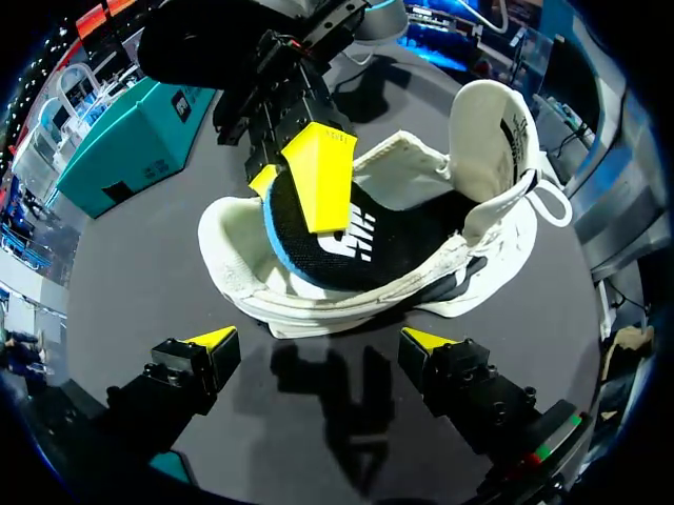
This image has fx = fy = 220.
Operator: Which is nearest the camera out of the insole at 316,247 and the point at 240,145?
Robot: the insole at 316,247
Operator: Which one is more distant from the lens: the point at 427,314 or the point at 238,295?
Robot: the point at 427,314
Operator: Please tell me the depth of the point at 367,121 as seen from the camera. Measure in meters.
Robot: approx. 0.288 m
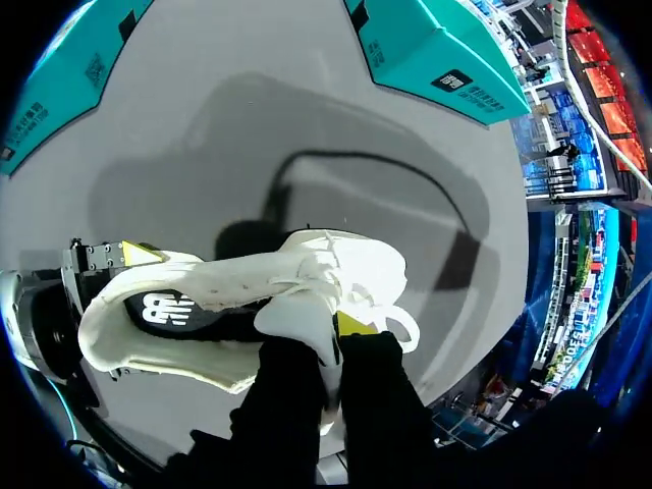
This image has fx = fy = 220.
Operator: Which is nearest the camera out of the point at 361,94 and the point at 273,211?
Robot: the point at 273,211
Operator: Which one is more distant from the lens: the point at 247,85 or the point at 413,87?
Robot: the point at 413,87
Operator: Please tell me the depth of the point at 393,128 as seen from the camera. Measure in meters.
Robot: approx. 0.269 m
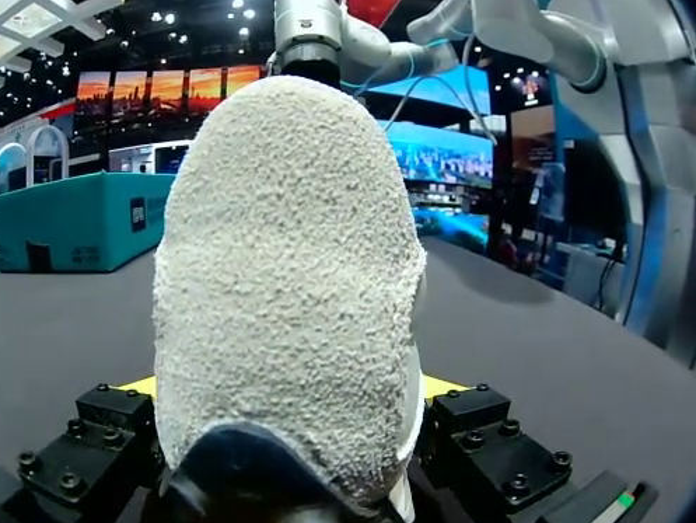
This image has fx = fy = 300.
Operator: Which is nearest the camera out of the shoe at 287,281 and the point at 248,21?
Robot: the shoe at 287,281
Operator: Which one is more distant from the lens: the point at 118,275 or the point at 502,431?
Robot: the point at 118,275
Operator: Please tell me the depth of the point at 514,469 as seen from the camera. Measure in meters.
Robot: approx. 0.045 m
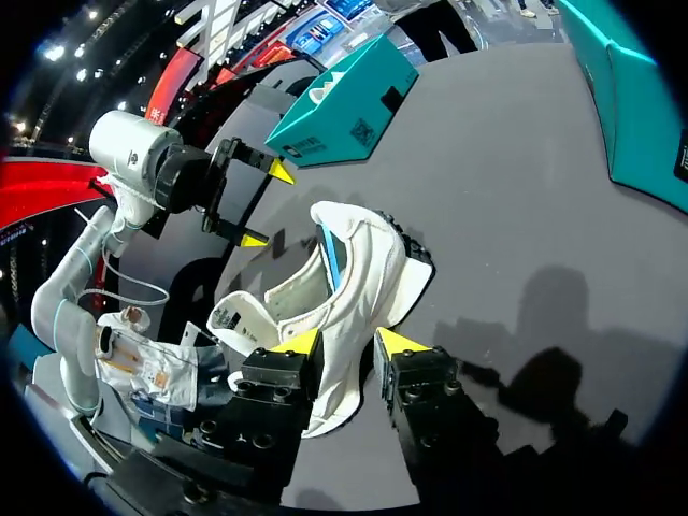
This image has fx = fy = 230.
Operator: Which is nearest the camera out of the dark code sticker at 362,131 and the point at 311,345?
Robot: the point at 311,345
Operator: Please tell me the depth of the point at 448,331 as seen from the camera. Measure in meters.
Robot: approx. 0.186 m
